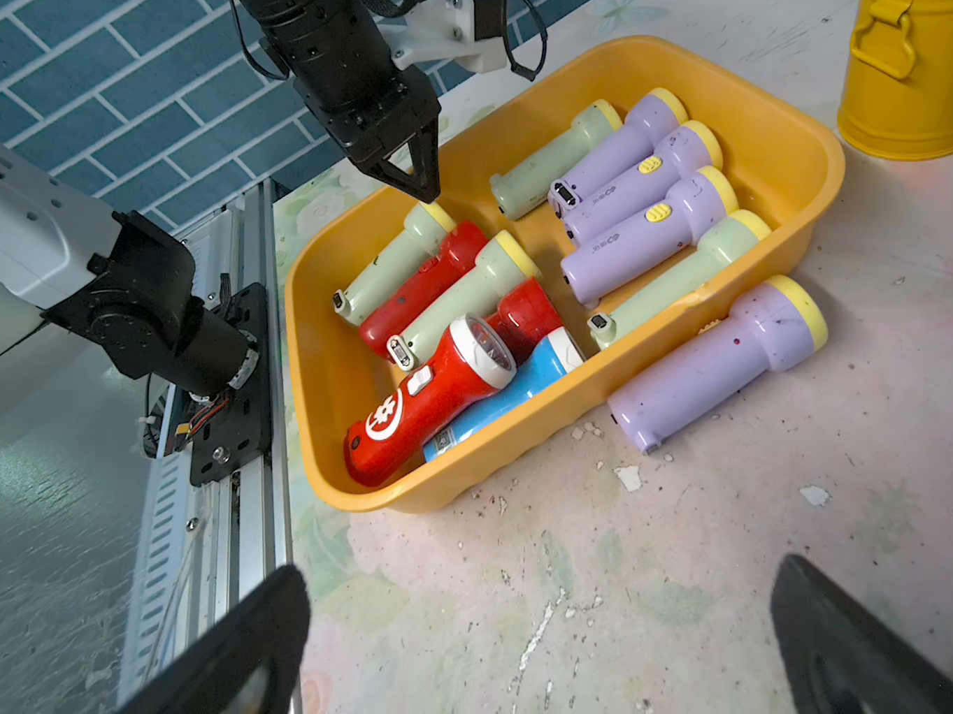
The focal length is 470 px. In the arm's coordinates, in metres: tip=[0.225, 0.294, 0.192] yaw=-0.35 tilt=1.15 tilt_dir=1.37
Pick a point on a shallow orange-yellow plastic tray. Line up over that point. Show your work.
Shallow orange-yellow plastic tray: at (819, 166)
Where the gripper would land: (646, 653)
Error right in the image ~ 0.138 m
Error up in the image ~ 0.208 m
Image right, in the arm's axes = (cos(yaw), sin(yaw)) = (cos(-0.35), sin(-0.35)) = (0.939, -0.343)
Image up, in the arm's axes = (-sin(yaw), cos(yaw)) = (0.343, 0.939)
Move = error right * image right + error up * image up = 0.138 * (0.939, -0.343) + 0.208 * (0.343, 0.939) = (0.201, 0.148) m
Goal = tip + move = (0.225, 0.294) + (0.201, 0.148) = (0.426, 0.442) m
Length of the move = sqrt(0.201**2 + 0.148**2) = 0.250 m
Lined up before moving (within 0.02 m)? 0.250 >= 0.02, so no
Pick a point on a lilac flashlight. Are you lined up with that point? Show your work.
Lilac flashlight: at (713, 362)
Where the gripper would land: (646, 653)
Error right in the image ~ 0.059 m
Error up in the image ~ 0.121 m
Image right, in the arm's axes = (cos(yaw), sin(yaw)) = (cos(-0.35), sin(-0.35)) = (0.939, -0.343)
Image up, in the arm's axes = (-sin(yaw), cos(yaw)) = (0.343, 0.939)
Move = error right * image right + error up * image up = 0.059 * (0.939, -0.343) + 0.121 * (0.343, 0.939) = (0.097, 0.093) m
Goal = tip + move = (0.225, 0.294) + (0.097, 0.093) = (0.322, 0.387) m
Length of the move = sqrt(0.097**2 + 0.093**2) = 0.134 m
Lined up (within 0.02 m)? 0.134 >= 0.02, so no
